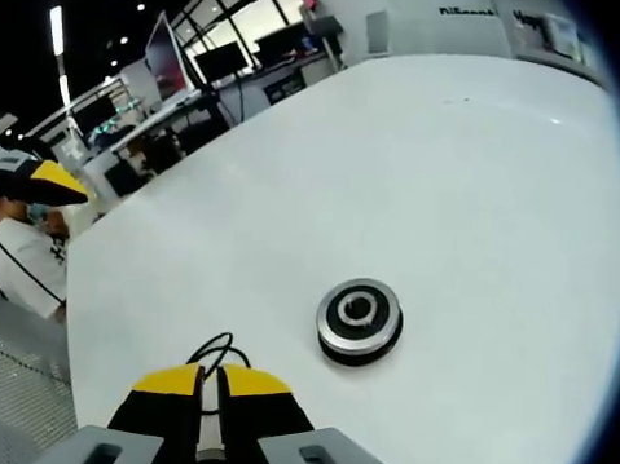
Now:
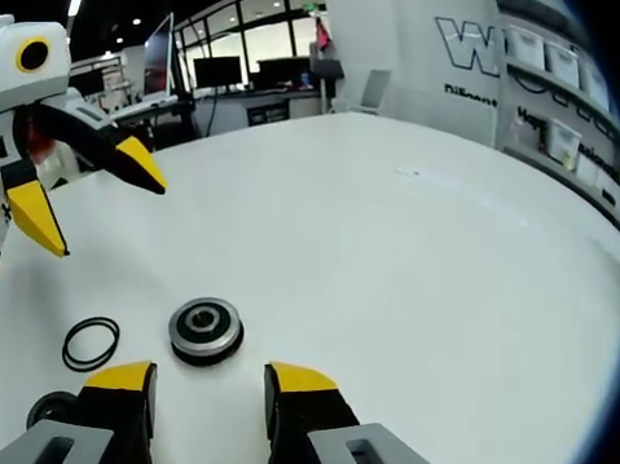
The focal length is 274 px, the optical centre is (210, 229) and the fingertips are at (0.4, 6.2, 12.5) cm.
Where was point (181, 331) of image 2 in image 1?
[334, 327]
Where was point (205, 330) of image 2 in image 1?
[362, 322]
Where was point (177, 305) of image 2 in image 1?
[318, 298]
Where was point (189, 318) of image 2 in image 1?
[341, 310]
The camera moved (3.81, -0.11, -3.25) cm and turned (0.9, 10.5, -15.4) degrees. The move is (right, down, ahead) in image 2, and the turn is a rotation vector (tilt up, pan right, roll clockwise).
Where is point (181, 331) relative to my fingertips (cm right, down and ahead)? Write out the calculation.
In image 1: (334, 327)
Lens distortion: too large to triangulate
Depth ≈ 14.7 cm
Right of the camera ≈ -1.6 cm
Down from the camera ≈ 5.8 cm
From the fingertips = (right, down, depth) - fingertips = (-1.6, 5.8, 14.7) - (0.4, 6.2, 12.5) = (-2.0, -0.4, 2.2) cm
Would the fingertips close on that exact spot? no
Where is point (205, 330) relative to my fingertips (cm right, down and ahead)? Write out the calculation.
In image 1: (362, 322)
Lens distortion: too large to triangulate
Depth ≈ 14.3 cm
Right of the camera ≈ -0.3 cm
Down from the camera ≈ 5.5 cm
From the fingertips = (right, down, depth) - fingertips = (-0.3, 5.5, 14.3) - (0.4, 6.2, 12.5) = (-0.7, -0.7, 1.8) cm
Would the fingertips close on that exact spot? no
